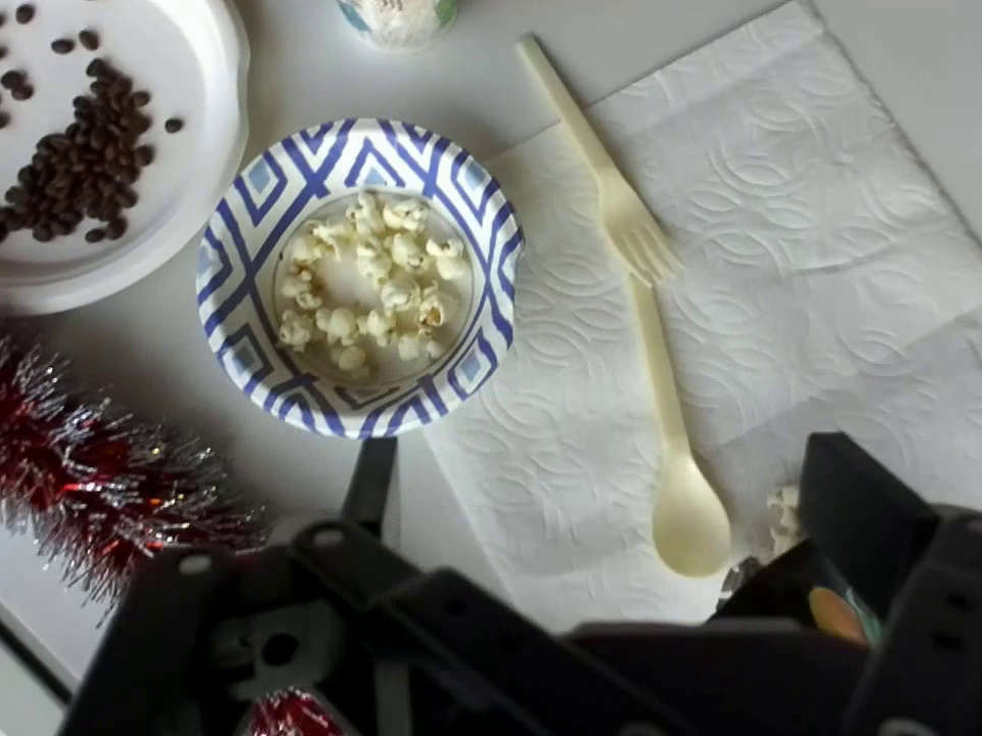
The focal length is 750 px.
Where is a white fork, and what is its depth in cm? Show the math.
Position in the image: (617, 193)
Edge pixels: (589, 121), (713, 575)
Size in pixels = sqrt((713 - 589)^2 + (575 - 121)^2) = 471 px
Physical size ≈ 22.7 cm
Distance = focal length * physical size / size in pixels = 750 * 22.7 / 471 = 36.1 cm
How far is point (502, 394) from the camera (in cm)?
36.1
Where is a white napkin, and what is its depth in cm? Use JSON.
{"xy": [774, 193], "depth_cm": 37.2}
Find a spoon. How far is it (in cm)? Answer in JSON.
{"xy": [690, 516], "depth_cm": 34.0}
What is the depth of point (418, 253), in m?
0.361
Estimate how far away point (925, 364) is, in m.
0.353
